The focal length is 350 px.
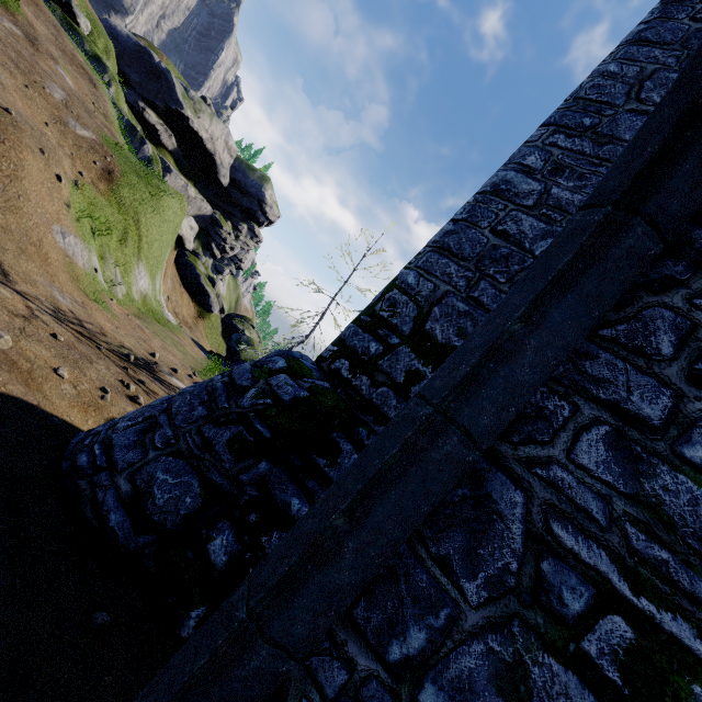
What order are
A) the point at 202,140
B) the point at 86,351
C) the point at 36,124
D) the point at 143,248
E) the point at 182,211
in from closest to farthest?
the point at 86,351 < the point at 36,124 < the point at 143,248 < the point at 182,211 < the point at 202,140

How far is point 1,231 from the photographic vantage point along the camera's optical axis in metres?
9.00

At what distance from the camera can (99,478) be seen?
12.9 ft

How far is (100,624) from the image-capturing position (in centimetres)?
297

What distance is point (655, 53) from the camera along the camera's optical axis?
18.6 feet

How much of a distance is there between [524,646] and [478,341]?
1400 millimetres

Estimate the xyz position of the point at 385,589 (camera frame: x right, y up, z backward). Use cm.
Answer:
(17, -120, -177)

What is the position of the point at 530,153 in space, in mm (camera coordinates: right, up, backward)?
(2884, 3184, -5645)

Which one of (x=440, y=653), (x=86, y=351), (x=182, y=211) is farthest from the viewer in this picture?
(x=182, y=211)

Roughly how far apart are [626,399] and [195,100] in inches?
3106

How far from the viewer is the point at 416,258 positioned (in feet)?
18.5

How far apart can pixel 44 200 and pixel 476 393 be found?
48.4ft

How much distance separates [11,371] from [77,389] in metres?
1.18

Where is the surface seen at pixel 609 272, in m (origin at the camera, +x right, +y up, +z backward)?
(1.35, 0.41, -1.83)

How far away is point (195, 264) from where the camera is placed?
3844 centimetres

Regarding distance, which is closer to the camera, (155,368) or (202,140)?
(155,368)

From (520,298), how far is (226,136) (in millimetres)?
82265

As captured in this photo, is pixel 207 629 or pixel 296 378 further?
pixel 296 378

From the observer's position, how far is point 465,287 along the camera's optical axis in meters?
5.06

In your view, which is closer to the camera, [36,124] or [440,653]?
[440,653]

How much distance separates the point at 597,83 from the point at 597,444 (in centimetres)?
693

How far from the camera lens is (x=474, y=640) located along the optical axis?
5.19 feet

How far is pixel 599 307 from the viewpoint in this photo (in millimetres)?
1862
